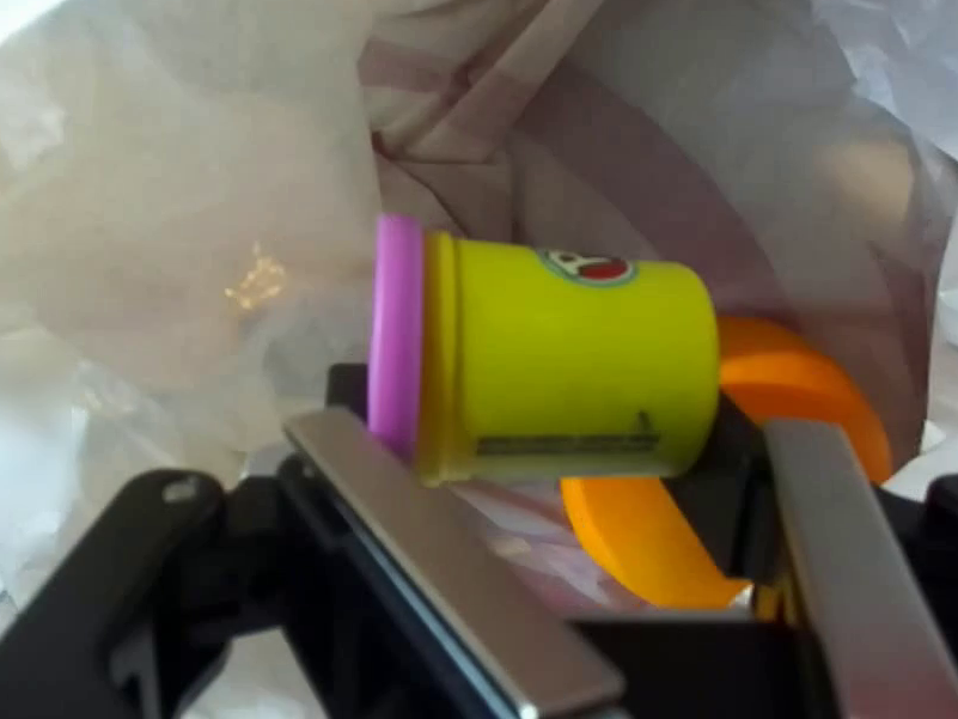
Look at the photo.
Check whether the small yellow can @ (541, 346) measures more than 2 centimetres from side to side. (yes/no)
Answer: yes
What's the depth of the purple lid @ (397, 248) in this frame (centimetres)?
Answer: Approximately 13.4 centimetres.
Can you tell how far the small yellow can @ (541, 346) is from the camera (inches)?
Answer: Roughly 5.3 inches.
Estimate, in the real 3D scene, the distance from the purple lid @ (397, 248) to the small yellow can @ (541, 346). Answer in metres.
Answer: 0.027 metres
